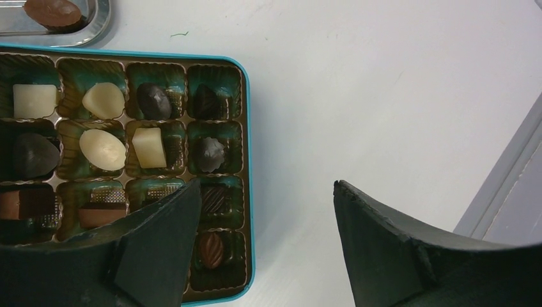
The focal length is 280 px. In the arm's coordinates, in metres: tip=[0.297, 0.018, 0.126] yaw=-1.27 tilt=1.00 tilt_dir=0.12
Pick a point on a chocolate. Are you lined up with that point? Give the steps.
Chocolate: pixel (211, 245)
Going straight down, the gripper lands at: (248, 184)
Gap right in the picture: about -0.023 m
Gap up in the picture: about -0.050 m
Picture right, in the arm's axes = (cos(yaw), sin(yaw)) = (cos(-1.27), sin(-1.27)) = (0.296, -0.955)
Picture up, in the arm's axes = (-sin(yaw), cos(yaw)) = (0.955, 0.296)
Move = gap right * picture right + gap up * picture up = -0.023 * (0.296, -0.955) + (-0.050) * (0.955, 0.296) = (-0.055, 0.007) m
Target = tip + move = (0.297, 0.018) + (-0.055, 0.007) = (0.242, 0.025) m
Length of the move = sqrt((-0.055)^2 + 0.007^2) = 0.055 m
Lined up (within 0.02 m)? 0.055 >= 0.02, so no
